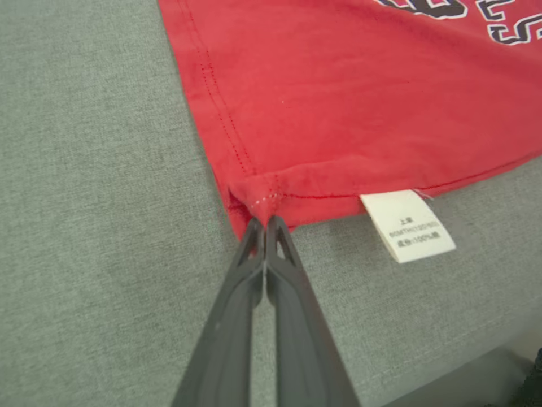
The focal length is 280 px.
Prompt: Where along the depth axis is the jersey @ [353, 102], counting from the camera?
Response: About 6.0 in.

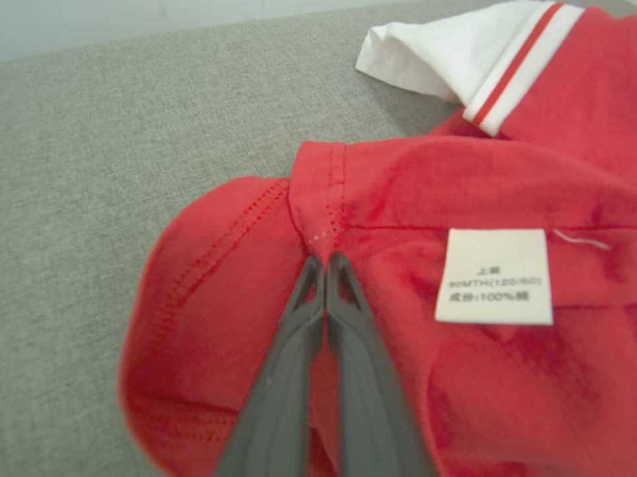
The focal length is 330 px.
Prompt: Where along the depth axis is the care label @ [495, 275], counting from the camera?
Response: About 3.5 in.

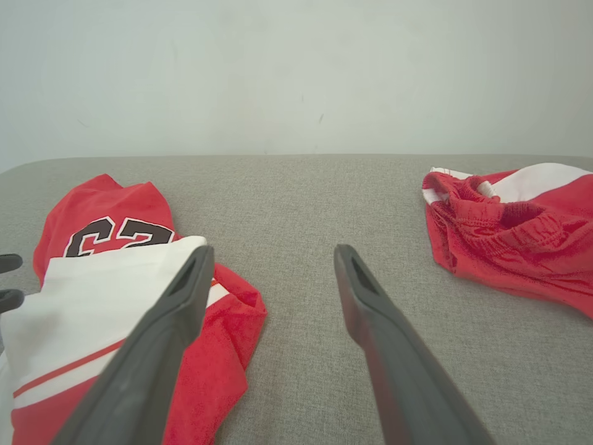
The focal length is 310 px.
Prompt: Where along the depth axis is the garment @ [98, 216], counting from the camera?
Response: About 10.1 in.

